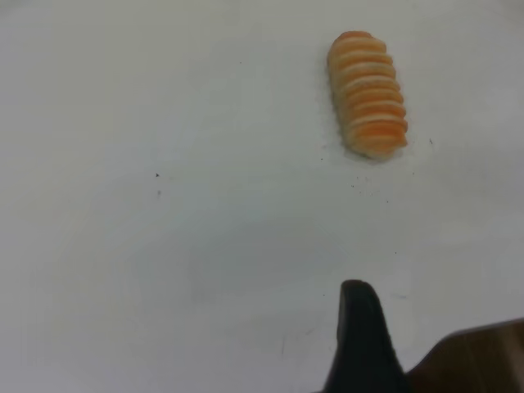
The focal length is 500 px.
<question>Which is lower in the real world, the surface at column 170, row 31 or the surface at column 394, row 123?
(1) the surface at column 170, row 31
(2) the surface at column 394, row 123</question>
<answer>1</answer>
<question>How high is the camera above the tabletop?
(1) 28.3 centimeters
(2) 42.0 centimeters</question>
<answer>2</answer>
